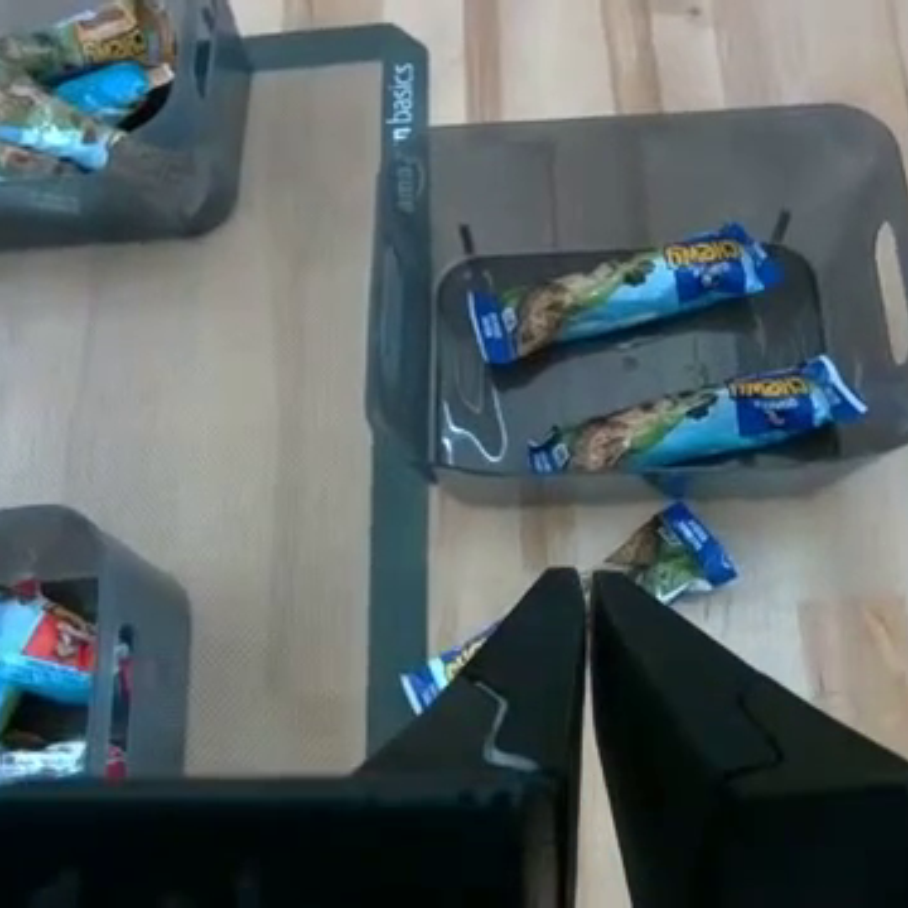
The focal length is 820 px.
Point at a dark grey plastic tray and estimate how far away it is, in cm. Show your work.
Location: (578, 190)
Endpoints: (641, 118), (661, 491)
Apparent size = √((661 − 641)² + (491 − 118)²) = 374 px
Real size ≈ 15.3 cm
Distance from the camera = focal length × real size / apparent size = 820 × 15.3 / 374 = 33.5 cm
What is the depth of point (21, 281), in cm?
40.5
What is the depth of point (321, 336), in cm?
38.3
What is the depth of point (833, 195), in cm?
33.6
